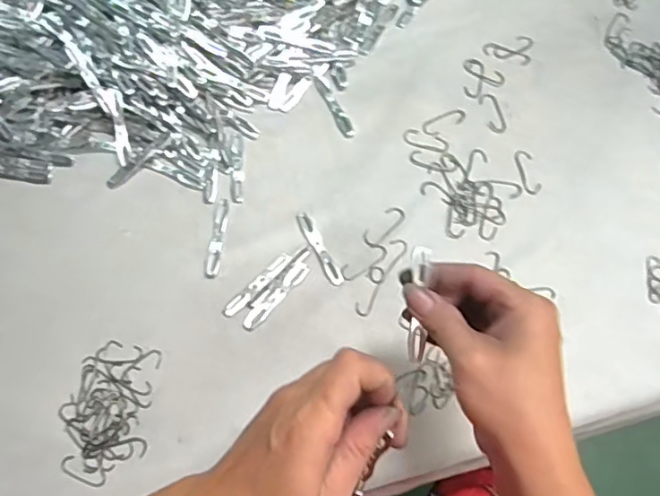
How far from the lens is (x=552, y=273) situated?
18.61 inches

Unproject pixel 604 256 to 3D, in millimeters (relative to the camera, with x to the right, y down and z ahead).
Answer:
(231, 8, 484)

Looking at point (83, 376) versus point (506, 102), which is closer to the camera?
point (83, 376)

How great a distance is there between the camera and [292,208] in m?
0.478

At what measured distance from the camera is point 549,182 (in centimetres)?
50.6

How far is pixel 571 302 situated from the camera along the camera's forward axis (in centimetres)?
46.1

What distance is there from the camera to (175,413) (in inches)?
15.97

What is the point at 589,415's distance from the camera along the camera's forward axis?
431mm

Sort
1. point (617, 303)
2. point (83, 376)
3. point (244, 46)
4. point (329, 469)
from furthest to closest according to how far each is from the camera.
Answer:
point (244, 46), point (617, 303), point (83, 376), point (329, 469)

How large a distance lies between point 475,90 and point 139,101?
308 mm

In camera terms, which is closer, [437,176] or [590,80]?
[437,176]

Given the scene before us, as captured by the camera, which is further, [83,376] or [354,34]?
[354,34]

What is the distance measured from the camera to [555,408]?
28.1cm

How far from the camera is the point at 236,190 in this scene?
1.583 ft

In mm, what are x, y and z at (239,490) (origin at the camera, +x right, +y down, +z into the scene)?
(-44, 118, 269)

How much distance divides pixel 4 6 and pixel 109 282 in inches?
10.89

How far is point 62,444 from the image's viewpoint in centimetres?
39.1

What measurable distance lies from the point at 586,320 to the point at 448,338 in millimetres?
206

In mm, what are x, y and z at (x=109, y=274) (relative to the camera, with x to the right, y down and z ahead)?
(-174, 21, 438)

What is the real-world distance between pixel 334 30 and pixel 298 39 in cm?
3.9

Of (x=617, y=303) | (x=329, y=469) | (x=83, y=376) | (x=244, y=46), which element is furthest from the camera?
(x=244, y=46)

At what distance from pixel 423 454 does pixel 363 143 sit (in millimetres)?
267

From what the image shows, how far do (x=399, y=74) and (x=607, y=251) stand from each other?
24.5 centimetres
